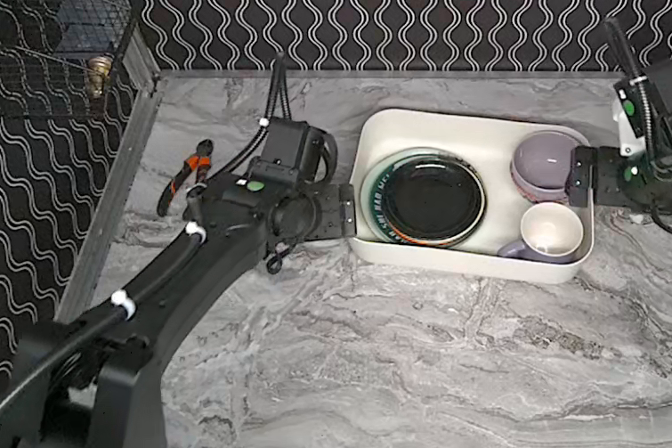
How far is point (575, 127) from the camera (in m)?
1.06
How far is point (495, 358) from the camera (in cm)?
90.1
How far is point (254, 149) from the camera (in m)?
0.70
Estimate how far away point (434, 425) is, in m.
0.85
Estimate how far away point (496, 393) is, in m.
0.86
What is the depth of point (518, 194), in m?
1.03
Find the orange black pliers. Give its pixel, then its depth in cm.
(205, 145), 111.2 cm
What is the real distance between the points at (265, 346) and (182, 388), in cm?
11.6
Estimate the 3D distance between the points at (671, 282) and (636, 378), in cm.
16.1
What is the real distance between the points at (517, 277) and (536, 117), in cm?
32.6
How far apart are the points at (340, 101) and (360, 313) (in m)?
0.41
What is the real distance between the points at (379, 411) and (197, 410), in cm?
23.5
